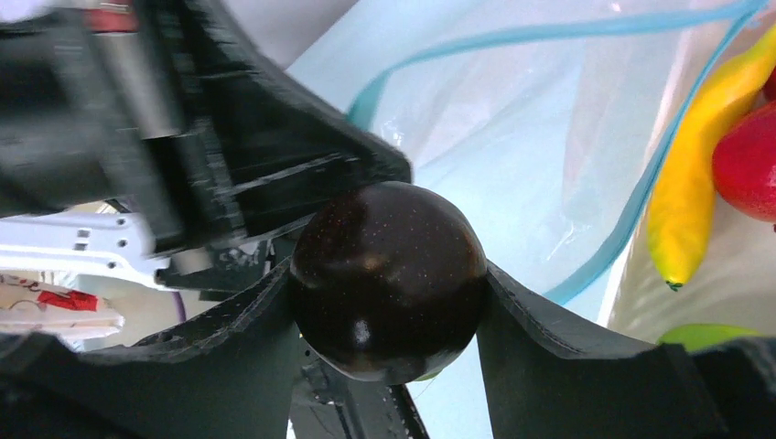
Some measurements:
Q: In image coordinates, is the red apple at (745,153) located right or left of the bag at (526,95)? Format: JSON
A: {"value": "right"}
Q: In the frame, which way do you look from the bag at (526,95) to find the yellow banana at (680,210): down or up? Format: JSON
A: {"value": "down"}
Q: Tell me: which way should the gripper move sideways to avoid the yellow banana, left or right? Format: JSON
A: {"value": "left"}
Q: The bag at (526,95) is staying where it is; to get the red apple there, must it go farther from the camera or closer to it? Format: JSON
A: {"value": "farther"}
